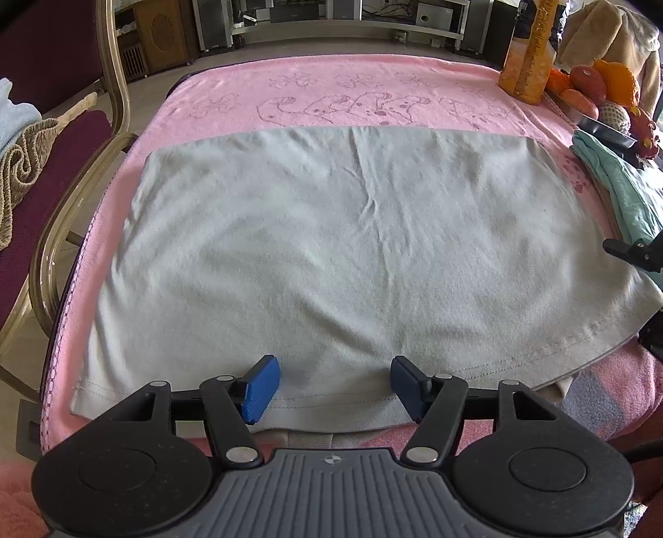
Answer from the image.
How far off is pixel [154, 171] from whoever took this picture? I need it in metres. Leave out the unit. 0.221
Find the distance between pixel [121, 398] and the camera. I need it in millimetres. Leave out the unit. 134
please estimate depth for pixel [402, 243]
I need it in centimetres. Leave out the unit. 19.0
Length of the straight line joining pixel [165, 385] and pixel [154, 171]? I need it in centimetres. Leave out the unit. 21.5
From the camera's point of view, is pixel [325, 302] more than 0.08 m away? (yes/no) Yes.
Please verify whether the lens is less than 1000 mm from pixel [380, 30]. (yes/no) No.
